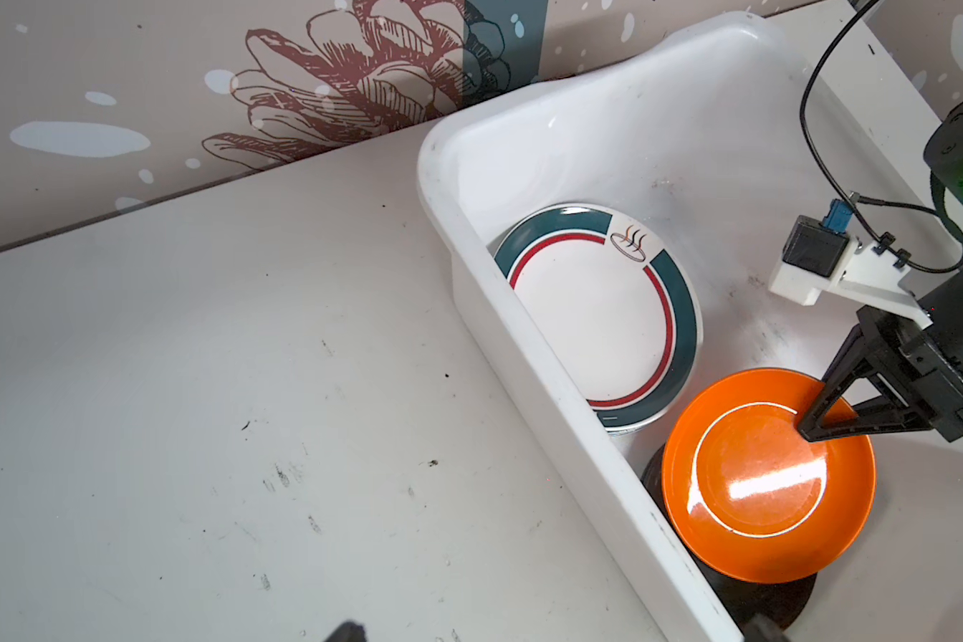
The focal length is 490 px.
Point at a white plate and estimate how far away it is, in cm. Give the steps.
Location: (605, 319)
Edges: (549, 207), (674, 400)
Size in the image = sqrt((674 - 549)**2 + (400 - 207)**2) = 230 px
True size ~ 17.8 cm
Depth = focal length * true size / size in the image = 490 * 17.8 / 230 = 37.9 cm
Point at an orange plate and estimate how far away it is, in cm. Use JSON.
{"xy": [769, 482], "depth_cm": 36.5}
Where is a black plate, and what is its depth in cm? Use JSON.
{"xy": [761, 600], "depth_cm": 37.0}
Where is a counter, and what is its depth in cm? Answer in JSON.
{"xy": [166, 393], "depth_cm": 32.1}
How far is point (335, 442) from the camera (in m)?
0.337
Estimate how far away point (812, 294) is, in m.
0.308
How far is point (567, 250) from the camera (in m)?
0.405
